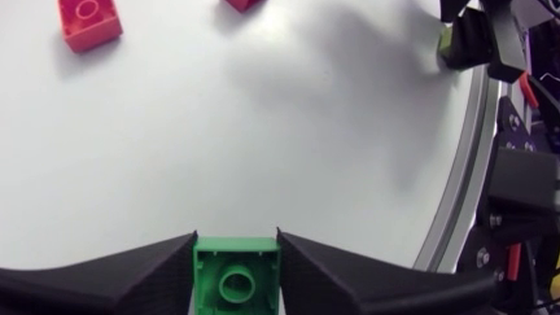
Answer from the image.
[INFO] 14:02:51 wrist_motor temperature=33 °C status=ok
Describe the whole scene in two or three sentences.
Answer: A white work surface with a curved edge on the right fills most of the view, and two red pieces sit near its top edge. At the bottom, two dark fingers grip a green toy brick. Black mechanical parts crowd the right side, and a soft shadow falls across the surface.
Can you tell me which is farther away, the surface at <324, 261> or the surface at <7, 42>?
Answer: surface at <7, 42>
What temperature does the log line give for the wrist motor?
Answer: The log line gives a wrist motor temperature of 33 °C.
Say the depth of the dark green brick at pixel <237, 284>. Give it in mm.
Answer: 100
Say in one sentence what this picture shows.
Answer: A black gripper holds a green toy brick over a white surface, with red bricks near the top edge and dark machinery on the right.
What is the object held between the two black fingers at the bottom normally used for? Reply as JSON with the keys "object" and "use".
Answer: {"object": "green toy brick", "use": "building things by joining it to other bricks"}
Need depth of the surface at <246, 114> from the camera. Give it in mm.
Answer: 164
